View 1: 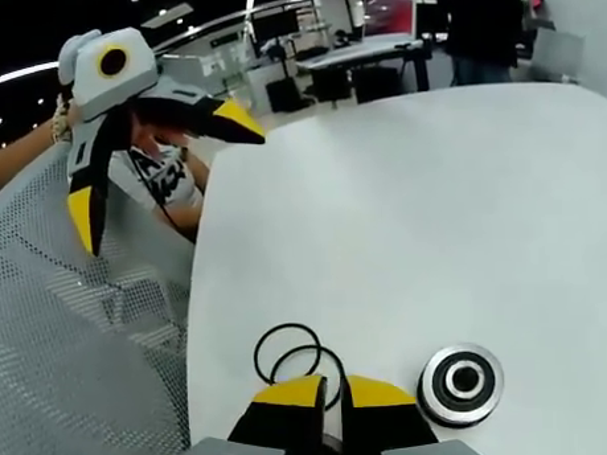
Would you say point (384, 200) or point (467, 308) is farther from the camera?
Point (384, 200).
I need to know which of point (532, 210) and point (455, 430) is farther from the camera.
I'd go with point (532, 210).
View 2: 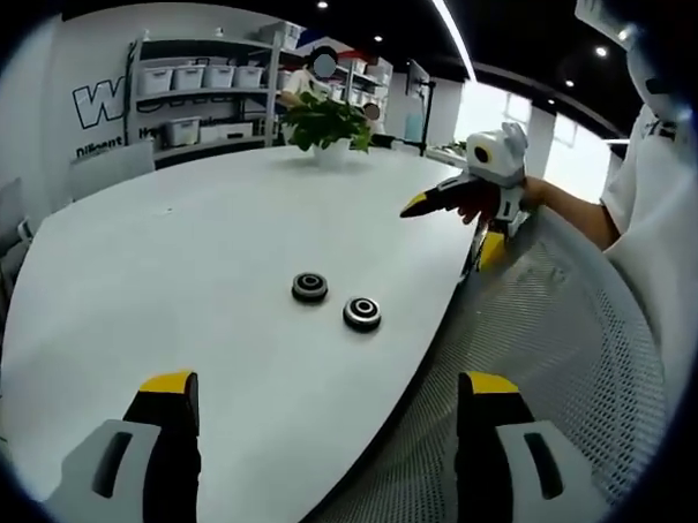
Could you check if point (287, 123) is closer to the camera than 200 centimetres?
yes
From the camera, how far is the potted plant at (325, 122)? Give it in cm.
I'd estimate 80.2 centimetres.
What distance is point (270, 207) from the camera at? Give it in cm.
I'd say 52.1 centimetres.
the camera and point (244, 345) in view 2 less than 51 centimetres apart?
yes
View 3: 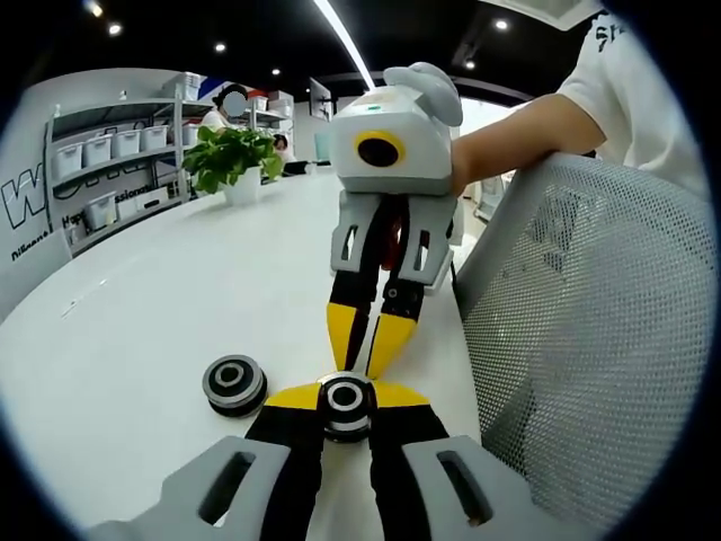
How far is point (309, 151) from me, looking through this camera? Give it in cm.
Estimated at 498.9 centimetres.
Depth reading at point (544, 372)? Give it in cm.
Around 11.0 centimetres.
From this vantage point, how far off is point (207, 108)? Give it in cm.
It's about 195.1 centimetres away.
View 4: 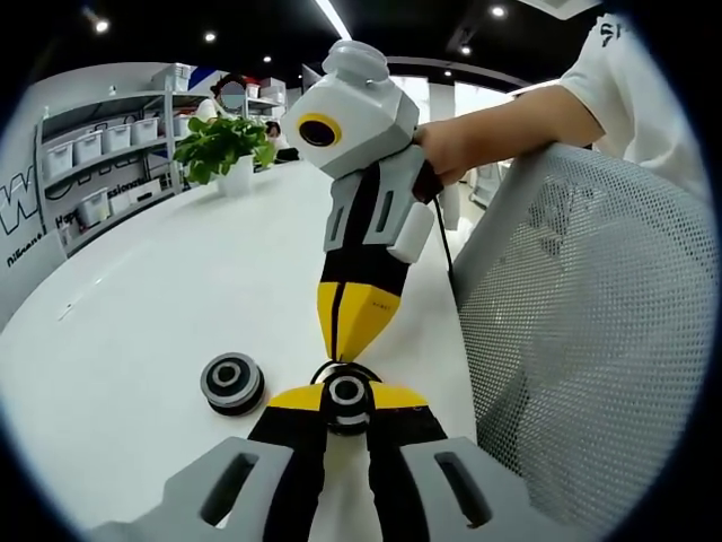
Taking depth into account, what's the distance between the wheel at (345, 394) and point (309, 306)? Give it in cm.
The distance is about 10.5 centimetres.
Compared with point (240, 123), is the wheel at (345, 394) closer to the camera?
yes
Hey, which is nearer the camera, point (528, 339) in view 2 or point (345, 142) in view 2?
Looks like point (528, 339) in view 2.
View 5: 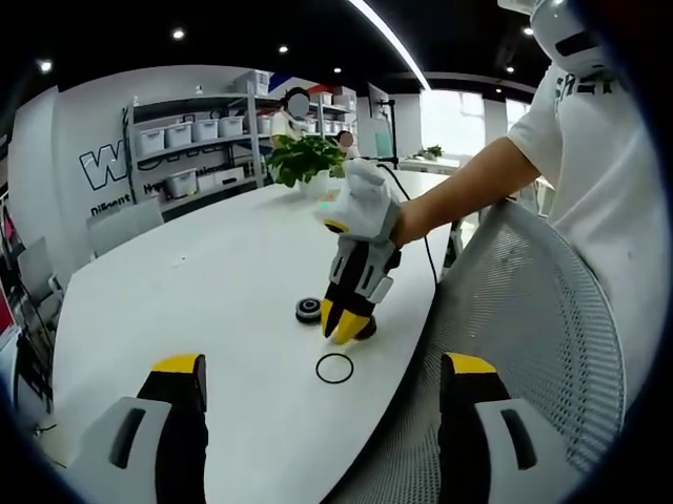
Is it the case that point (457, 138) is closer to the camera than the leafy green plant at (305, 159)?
no
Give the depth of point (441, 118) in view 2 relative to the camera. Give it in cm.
Estimated at 457.1 centimetres.
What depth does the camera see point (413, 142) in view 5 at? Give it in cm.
Roughly 478.4 centimetres.
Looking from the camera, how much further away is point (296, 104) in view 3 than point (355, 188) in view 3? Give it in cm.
About 441.8 centimetres.
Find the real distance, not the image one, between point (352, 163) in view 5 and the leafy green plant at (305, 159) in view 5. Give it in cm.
Straight line: 76.3 centimetres.
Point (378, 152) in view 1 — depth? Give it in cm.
Around 32.1 centimetres.
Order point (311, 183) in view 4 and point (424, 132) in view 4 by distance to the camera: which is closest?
That would be point (424, 132) in view 4.
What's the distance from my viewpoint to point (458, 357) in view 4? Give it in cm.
It's 16.0 centimetres away.
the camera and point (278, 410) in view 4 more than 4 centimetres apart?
yes
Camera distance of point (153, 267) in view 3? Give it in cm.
Somewhere near 31.3 centimetres.
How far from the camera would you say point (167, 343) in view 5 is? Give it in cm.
Roughly 26.3 centimetres from the viewpoint.
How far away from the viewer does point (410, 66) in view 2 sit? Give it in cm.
I'd estimate 152.4 centimetres.
